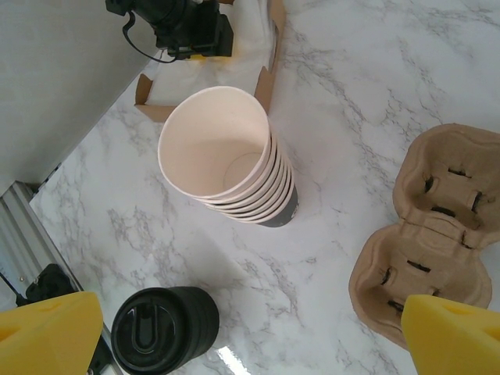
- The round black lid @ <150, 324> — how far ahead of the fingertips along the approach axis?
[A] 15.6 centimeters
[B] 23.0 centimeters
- A
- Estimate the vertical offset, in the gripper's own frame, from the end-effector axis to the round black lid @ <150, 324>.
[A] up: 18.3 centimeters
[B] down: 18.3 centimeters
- B
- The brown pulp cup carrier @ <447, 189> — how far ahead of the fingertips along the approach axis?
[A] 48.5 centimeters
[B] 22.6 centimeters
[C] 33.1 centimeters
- B
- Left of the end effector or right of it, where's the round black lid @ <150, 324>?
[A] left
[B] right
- A
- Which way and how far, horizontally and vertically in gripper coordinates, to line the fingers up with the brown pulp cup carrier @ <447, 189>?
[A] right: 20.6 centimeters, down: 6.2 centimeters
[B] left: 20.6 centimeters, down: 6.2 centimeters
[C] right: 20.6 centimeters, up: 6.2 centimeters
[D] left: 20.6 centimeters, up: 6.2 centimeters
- A
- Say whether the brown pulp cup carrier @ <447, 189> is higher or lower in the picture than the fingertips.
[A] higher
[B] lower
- A
